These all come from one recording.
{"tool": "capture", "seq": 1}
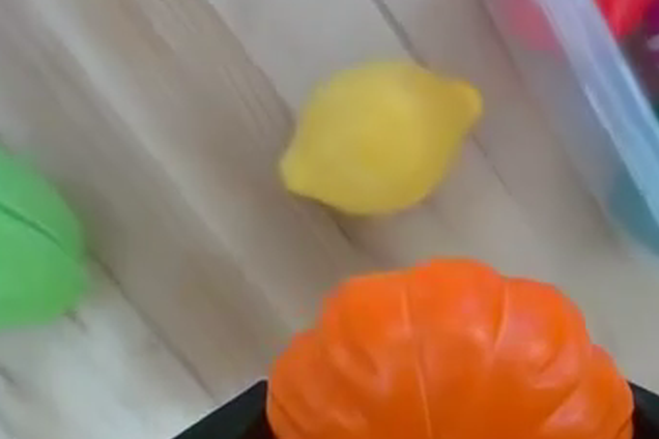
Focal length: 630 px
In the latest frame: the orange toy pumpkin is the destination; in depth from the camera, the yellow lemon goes closer
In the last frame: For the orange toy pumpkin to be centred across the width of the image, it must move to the left.
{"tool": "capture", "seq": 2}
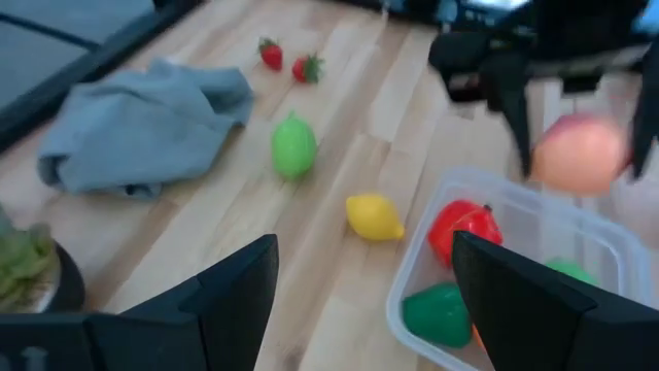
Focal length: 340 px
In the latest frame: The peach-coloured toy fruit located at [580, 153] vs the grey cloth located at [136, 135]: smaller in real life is the peach-coloured toy fruit.
